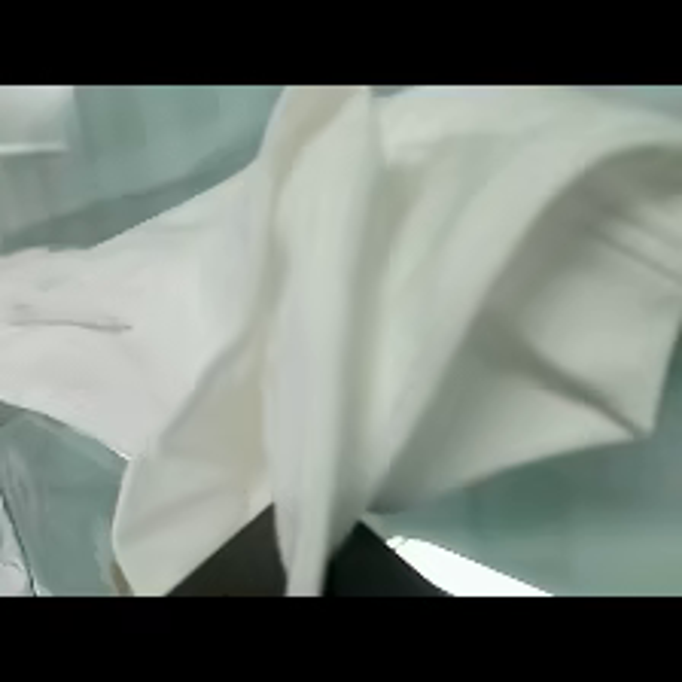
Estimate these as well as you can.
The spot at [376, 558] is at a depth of 149 mm.
